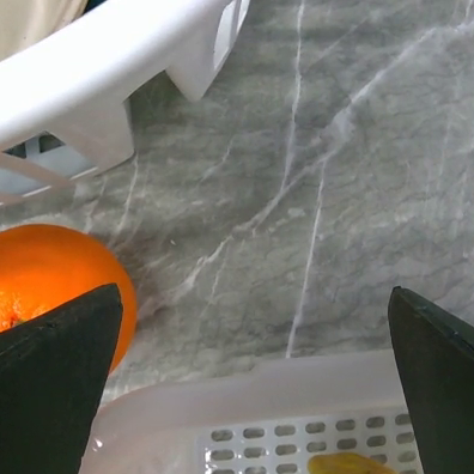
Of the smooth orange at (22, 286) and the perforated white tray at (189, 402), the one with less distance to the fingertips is the perforated white tray.
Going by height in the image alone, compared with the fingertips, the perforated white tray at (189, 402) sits lower.
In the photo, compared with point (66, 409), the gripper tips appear higher.
